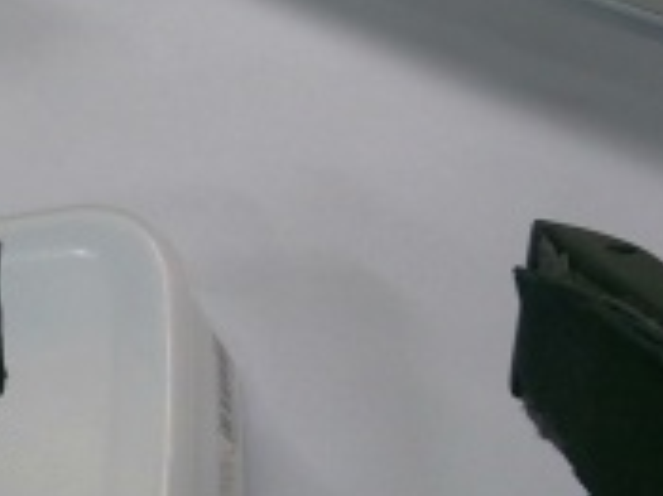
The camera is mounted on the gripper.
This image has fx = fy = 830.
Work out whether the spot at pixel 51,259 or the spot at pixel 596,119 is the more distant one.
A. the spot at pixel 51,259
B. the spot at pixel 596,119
B
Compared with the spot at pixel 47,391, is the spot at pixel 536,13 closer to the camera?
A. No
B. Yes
A
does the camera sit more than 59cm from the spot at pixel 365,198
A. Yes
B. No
B
